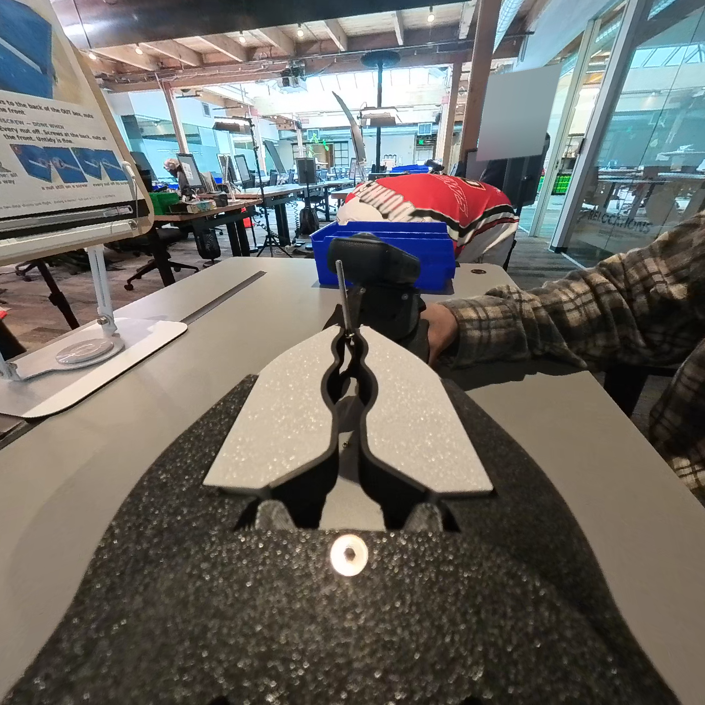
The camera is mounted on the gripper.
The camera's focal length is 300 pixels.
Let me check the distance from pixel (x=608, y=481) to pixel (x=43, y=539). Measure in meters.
0.415

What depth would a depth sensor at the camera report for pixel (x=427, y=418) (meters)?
0.081

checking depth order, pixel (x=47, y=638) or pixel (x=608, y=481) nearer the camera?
pixel (x=47, y=638)

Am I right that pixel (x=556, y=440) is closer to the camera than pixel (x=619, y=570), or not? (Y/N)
N

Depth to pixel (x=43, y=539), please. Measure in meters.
0.203

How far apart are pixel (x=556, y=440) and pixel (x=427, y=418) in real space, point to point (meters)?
0.256

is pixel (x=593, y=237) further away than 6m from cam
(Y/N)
N

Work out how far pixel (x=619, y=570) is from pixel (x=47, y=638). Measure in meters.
0.330

